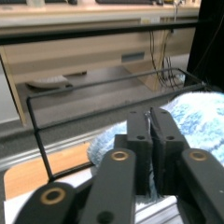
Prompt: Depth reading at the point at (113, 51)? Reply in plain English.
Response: I'd say 1.51 m.

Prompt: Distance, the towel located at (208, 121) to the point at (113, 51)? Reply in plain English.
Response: The distance is about 1.45 m.

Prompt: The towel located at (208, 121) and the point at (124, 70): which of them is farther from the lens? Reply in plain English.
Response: Probably the point at (124, 70).

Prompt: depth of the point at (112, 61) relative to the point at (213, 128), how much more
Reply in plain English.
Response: Depth difference is 1.43 m.

